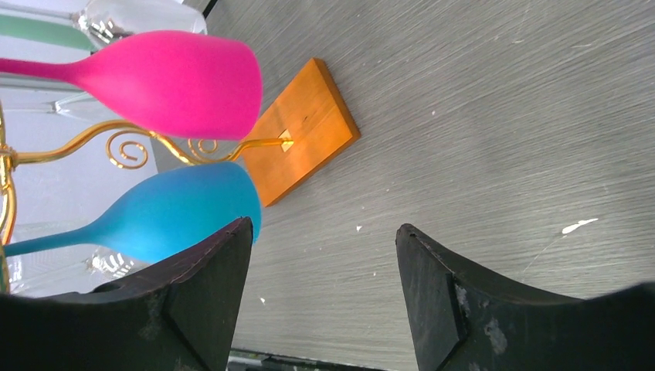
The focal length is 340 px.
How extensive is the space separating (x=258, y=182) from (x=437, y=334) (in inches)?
18.30

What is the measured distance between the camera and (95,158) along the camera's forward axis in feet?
2.73

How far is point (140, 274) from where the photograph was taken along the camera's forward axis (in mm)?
82

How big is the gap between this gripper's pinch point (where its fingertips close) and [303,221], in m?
0.35

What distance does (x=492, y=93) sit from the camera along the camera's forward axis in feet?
1.01

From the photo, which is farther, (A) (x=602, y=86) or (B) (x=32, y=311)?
(A) (x=602, y=86)

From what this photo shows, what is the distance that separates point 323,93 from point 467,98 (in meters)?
0.17

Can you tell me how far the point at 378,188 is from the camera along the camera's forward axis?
0.41 m

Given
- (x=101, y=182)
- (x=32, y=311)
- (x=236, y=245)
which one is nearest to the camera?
(x=32, y=311)

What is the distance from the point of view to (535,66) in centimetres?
28.5

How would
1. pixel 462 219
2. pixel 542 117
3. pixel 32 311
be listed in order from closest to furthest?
pixel 32 311
pixel 542 117
pixel 462 219

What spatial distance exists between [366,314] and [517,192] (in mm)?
247

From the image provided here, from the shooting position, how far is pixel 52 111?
790mm

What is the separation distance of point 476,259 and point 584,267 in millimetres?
89

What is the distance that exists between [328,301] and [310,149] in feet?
0.72

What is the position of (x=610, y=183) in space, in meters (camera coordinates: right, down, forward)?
(0.222, -0.002, 0.261)

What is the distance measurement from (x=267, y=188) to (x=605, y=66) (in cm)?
41.8

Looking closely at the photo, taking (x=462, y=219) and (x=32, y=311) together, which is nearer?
(x=32, y=311)

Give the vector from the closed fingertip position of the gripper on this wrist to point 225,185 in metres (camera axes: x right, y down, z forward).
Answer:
(-0.082, -0.018, 0.124)

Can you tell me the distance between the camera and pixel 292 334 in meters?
0.55

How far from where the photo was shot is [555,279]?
293 mm

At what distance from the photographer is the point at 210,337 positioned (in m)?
0.10

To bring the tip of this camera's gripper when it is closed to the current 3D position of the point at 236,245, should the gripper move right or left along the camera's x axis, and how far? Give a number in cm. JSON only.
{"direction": "left", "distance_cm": 3.1}

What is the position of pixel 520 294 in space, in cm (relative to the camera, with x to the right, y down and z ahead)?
(3.8, 2.1, 6.5)

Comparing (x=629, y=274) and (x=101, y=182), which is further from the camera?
(x=101, y=182)

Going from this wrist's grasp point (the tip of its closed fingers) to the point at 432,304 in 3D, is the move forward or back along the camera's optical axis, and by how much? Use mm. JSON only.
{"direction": "back", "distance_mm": 54}

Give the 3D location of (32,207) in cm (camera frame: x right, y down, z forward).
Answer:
(-64.8, 4.6, 72.1)
